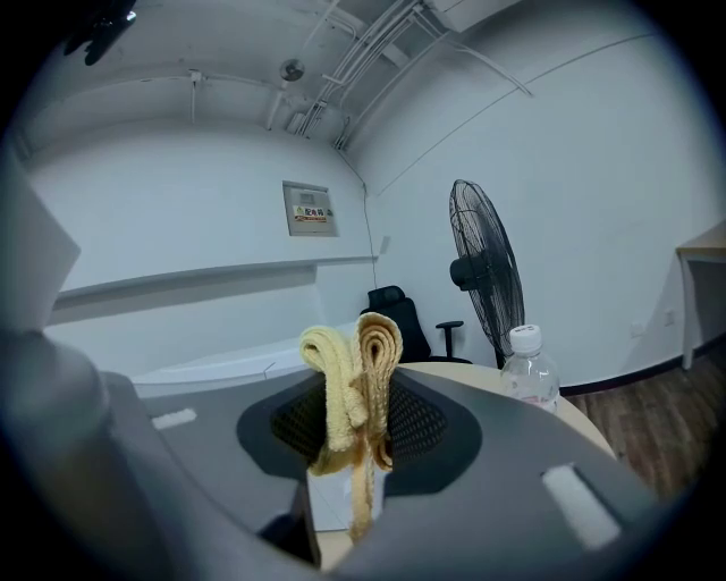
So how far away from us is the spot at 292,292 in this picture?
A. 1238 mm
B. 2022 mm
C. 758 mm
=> A. 1238 mm
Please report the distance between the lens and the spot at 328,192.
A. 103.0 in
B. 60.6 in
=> B. 60.6 in
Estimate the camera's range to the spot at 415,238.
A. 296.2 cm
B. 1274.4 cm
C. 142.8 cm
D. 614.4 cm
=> C. 142.8 cm
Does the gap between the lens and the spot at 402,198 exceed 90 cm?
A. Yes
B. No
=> A. Yes
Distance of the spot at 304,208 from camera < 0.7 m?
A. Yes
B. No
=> B. No
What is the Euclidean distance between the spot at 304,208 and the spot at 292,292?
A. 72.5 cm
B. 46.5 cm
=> A. 72.5 cm
